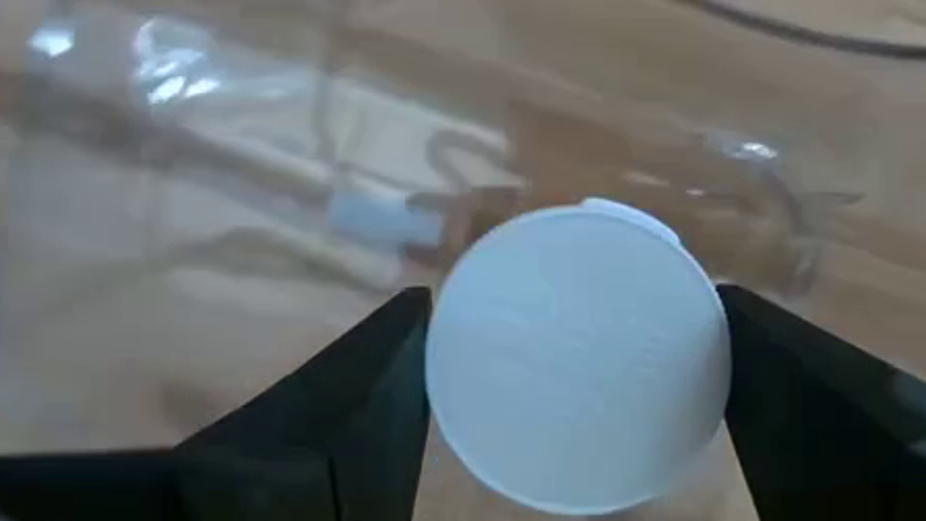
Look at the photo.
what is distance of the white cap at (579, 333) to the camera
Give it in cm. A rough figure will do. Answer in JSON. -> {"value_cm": 9}
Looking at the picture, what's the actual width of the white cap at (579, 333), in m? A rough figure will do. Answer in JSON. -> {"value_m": 0.04}
